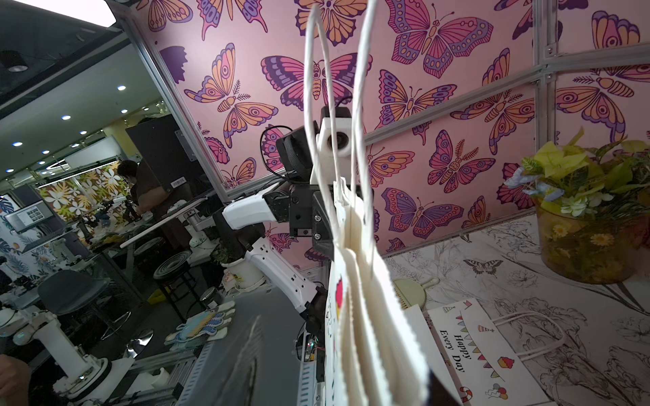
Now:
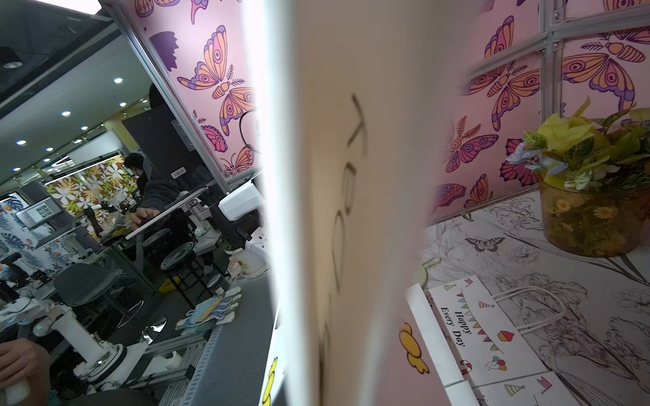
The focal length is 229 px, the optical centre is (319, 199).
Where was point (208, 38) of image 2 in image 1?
[217, 54]
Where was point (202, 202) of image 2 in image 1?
[200, 212]
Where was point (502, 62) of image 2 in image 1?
[498, 90]
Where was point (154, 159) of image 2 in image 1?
[154, 167]
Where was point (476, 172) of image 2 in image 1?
[474, 193]
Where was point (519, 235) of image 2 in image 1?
[517, 259]
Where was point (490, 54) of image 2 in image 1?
[487, 83]
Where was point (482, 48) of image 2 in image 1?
[480, 76]
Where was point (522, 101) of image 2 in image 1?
[518, 128]
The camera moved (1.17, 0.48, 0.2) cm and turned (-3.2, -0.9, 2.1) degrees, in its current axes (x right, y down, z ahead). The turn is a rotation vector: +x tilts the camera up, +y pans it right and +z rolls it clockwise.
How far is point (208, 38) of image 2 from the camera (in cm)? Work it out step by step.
In image 1: (217, 54)
Lens distortion: small, but non-square pixels can throw off triangulation
Depth ≈ 64.0 cm
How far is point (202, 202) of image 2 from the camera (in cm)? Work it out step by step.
In image 1: (200, 212)
Lens distortion: small
With the camera's turn undone = (200, 212) rotated by (3.2, 0.9, -2.1) degrees = (205, 203)
Disparity in x = 205 − 202 = 3 px, too small to triangulate
Depth ≈ 97.1 cm
